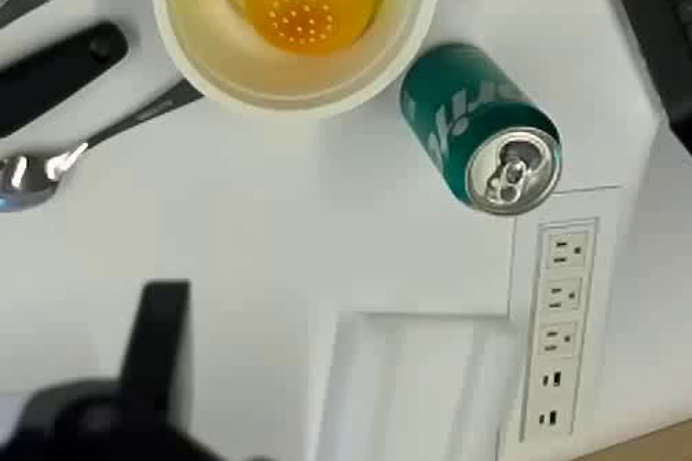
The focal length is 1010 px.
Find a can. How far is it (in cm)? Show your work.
Location: (487, 134)
Edges: (439, 171), (519, 91)
Size in pixels = √((519 − 439)² + (171 − 91)²) = 113 px
Physical size ≈ 6.1 cm
Distance from the camera = focal length × physical size / size in pixels = 1010 × 6.1 / 113 = 54.5 cm
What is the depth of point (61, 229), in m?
0.654
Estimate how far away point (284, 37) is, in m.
0.580
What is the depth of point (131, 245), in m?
0.667
